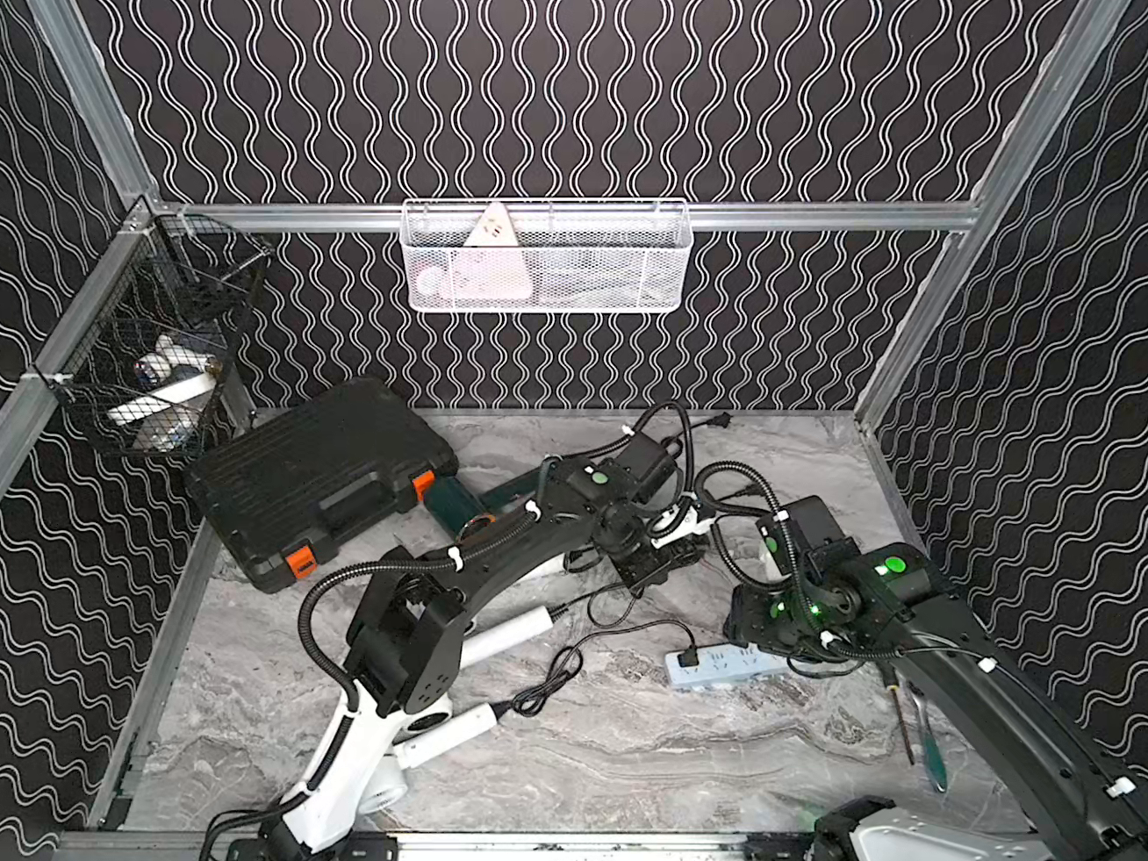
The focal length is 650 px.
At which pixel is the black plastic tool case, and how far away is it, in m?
(284, 491), 1.029 m
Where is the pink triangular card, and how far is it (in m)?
(491, 259), 0.933 m
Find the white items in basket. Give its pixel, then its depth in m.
(180, 382), 0.779 m
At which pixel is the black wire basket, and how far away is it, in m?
(144, 370), 0.852 m
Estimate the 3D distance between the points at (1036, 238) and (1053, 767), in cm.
75.0
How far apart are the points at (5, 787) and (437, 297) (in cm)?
76.5
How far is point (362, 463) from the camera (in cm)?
105.9
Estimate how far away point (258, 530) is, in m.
0.972
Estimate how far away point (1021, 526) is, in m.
0.868
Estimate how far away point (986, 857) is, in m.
0.516
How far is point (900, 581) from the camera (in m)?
0.525
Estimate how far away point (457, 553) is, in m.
0.561
